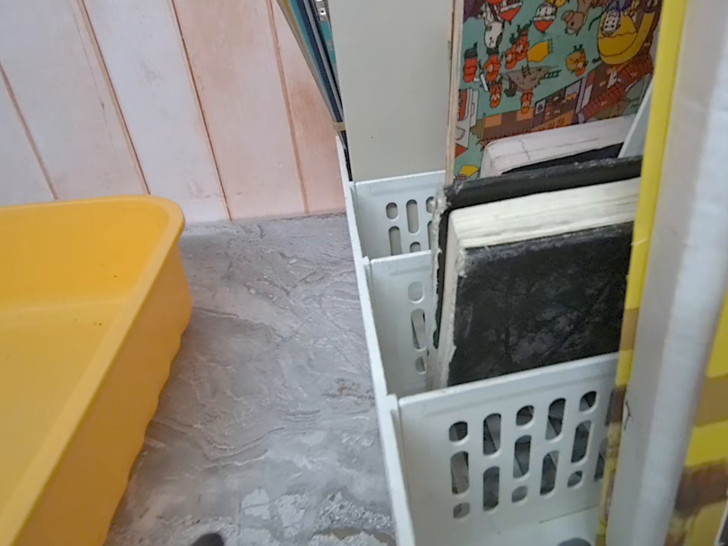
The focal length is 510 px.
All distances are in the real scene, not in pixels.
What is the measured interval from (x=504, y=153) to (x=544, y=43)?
0.043m

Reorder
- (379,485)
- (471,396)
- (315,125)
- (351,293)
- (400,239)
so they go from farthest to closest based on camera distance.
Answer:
(315,125) > (351,293) > (400,239) > (379,485) > (471,396)

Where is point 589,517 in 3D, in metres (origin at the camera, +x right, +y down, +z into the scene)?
(0.096, 0.098, 0.199)

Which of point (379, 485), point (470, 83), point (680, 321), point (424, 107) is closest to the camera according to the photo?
point (680, 321)

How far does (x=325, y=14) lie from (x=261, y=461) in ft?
0.739

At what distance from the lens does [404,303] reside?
0.797 ft

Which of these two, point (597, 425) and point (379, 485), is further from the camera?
point (379, 485)

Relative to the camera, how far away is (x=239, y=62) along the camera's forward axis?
468 millimetres

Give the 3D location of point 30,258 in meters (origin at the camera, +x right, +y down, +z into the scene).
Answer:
(-0.201, -0.008, 0.374)

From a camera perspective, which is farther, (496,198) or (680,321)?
(496,198)

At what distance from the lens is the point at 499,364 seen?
0.168m

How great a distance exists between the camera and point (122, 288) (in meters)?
0.378

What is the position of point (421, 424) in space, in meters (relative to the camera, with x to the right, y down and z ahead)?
(0.020, 0.047, 0.166)

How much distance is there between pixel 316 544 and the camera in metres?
0.228

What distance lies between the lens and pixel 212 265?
432mm

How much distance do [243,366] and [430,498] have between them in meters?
0.172

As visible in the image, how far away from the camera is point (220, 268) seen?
1.401ft

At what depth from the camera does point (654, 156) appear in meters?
0.105

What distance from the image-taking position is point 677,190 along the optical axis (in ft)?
0.320

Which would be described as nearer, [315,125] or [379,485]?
[379,485]

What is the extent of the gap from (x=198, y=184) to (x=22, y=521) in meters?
0.366

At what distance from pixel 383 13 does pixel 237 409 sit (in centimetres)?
21.2

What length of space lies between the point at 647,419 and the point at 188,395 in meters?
0.260
